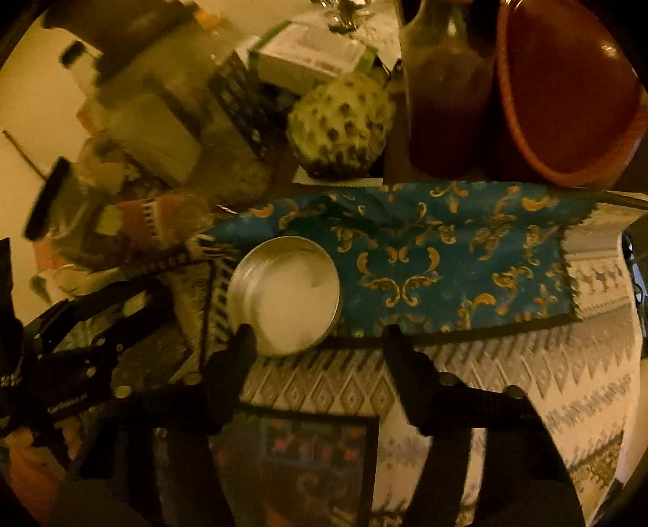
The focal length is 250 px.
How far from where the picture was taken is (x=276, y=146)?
0.609ft

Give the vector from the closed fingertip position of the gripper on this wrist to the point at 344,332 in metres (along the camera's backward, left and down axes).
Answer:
(-0.004, -0.013, -0.001)

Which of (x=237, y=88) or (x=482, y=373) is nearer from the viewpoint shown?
(x=482, y=373)

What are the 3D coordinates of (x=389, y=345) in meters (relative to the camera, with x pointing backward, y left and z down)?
(-0.102, -0.032, 0.034)

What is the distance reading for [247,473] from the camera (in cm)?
11.6

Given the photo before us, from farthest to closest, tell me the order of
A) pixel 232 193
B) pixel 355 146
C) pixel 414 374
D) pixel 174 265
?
1. pixel 232 193
2. pixel 174 265
3. pixel 355 146
4. pixel 414 374

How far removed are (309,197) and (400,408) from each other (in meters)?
0.121

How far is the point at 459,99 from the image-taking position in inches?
3.75

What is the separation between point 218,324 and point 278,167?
12.7 centimetres

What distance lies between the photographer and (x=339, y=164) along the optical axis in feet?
0.443

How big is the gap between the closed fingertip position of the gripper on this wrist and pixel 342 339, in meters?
0.013

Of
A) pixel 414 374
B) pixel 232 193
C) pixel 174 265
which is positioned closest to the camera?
pixel 414 374

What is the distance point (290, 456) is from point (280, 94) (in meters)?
0.278

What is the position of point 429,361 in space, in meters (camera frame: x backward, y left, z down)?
(-0.084, -0.043, 0.036)

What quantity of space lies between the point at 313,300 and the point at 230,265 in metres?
0.074

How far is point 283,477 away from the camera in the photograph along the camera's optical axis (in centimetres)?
11.0

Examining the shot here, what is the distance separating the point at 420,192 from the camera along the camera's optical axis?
10.9 centimetres

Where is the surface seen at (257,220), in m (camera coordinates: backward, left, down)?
(-0.140, 0.035, -0.028)

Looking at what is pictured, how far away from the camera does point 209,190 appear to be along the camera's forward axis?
0.598 ft

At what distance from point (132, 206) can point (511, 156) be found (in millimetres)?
246

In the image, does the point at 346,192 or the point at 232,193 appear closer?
the point at 346,192

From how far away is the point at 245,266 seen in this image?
0.475 ft

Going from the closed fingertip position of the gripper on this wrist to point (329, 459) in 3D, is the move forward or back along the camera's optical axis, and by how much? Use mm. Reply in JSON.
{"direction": "back", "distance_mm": 21}

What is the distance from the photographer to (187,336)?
0.164 metres

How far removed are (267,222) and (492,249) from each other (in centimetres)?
13.4

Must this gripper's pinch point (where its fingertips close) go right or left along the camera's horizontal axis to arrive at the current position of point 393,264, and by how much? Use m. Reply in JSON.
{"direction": "right", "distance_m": 0.042}

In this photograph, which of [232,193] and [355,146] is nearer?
[355,146]
